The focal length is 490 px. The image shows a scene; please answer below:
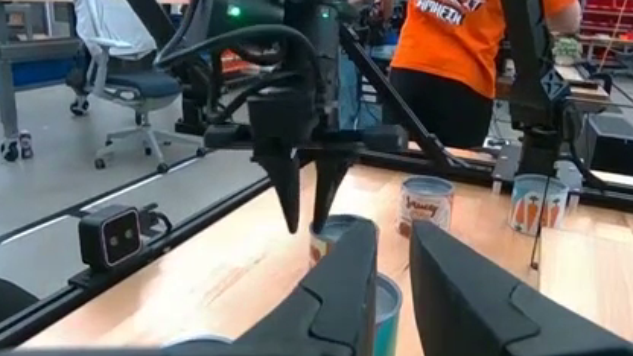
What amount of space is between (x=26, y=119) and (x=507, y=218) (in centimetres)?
458.1

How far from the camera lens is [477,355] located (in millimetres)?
67

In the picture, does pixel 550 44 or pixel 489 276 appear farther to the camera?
pixel 550 44

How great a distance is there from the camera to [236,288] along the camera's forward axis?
44.2 cm

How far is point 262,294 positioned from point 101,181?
3006mm

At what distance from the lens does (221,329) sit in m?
0.38

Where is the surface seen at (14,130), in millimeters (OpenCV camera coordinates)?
(-2027, -326, 3404)

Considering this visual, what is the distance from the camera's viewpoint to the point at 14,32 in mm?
3512

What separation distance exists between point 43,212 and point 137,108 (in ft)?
3.26

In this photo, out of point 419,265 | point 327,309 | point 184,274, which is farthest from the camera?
point 184,274

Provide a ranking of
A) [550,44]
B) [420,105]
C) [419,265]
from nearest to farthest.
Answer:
[419,265], [550,44], [420,105]

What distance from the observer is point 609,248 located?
0.45 m

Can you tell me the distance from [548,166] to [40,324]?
0.61 metres

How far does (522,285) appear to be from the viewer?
71mm

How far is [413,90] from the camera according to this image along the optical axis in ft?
4.18

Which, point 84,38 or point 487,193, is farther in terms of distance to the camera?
point 84,38

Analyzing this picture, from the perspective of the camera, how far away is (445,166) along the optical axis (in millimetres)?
750

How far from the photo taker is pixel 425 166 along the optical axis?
76.4 cm

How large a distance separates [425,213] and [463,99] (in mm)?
776

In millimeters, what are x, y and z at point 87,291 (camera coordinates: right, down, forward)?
(-193, 96, 428)

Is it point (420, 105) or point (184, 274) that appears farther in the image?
point (420, 105)

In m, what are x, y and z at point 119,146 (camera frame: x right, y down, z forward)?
(-1.488, -0.240, 3.806)

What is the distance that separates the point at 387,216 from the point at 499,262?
0.15m
